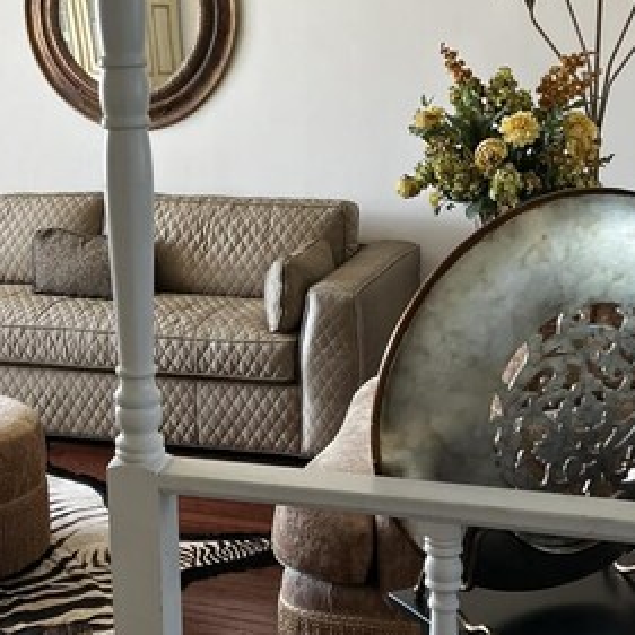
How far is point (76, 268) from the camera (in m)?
5.684
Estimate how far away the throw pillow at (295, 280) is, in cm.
507.4
